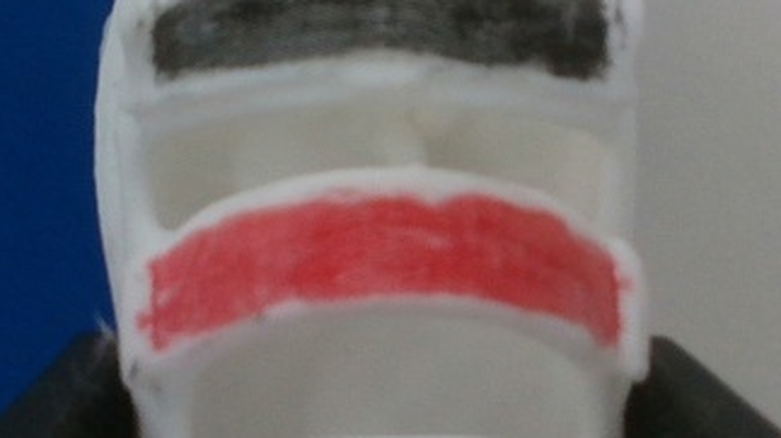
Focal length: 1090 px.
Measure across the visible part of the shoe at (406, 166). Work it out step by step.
Actual size ≈ 8.3 cm
Edge pixels: (98, 186), (634, 153)
Size in the image = √((634 − 98)² + (186 − 153)²) = 537 px
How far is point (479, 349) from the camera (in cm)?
8.7
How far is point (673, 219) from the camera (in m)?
0.180
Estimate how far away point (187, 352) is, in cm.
8.7
